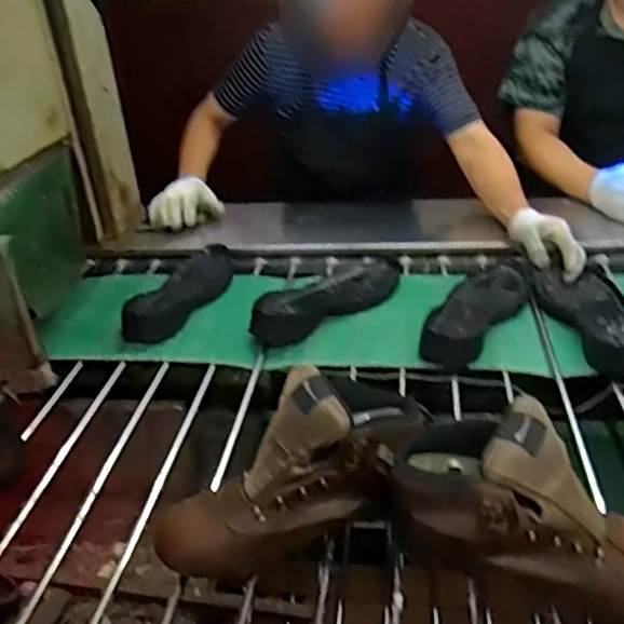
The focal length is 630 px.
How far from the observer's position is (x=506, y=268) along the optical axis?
44.13 inches

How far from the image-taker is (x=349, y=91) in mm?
1427

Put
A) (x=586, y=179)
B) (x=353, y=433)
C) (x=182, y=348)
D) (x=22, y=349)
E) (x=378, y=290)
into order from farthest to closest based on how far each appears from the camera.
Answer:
(x=586, y=179), (x=378, y=290), (x=182, y=348), (x=22, y=349), (x=353, y=433)

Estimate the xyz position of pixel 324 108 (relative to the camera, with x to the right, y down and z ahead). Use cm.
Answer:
(2.8, -46.0, 143.3)

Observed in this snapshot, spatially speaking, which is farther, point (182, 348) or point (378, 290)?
point (378, 290)

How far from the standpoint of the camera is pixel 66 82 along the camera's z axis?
3.639ft

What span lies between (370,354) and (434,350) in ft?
0.304

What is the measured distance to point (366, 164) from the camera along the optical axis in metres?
1.556

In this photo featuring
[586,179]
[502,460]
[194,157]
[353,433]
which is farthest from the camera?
[194,157]

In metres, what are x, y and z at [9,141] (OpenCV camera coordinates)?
(-0.453, -0.254, 0.948)

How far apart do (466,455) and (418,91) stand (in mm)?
957

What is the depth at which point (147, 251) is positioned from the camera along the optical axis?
4.024ft

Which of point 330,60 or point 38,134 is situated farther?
point 330,60

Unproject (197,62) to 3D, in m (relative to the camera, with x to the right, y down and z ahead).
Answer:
(-0.313, -0.681, 1.727)

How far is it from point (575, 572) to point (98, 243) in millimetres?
1018

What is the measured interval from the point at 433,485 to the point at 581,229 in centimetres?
84.4

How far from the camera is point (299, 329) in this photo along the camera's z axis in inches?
38.49

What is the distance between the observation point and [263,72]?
4.546 feet

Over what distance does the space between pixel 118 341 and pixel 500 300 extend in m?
0.621

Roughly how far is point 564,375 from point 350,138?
84.7 centimetres

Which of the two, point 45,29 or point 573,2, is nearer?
point 45,29

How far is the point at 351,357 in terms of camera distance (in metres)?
0.934

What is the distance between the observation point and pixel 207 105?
4.702 ft
